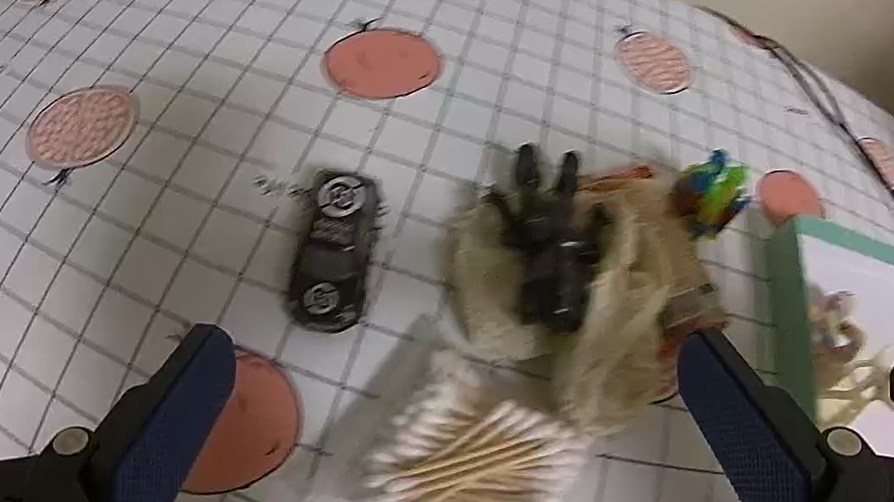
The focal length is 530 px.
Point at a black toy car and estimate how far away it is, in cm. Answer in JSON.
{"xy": [337, 260], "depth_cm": 20.2}
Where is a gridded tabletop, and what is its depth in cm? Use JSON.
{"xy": [132, 4], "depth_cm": 29.6}
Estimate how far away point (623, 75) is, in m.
0.341
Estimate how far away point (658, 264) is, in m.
0.223
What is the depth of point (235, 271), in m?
0.213
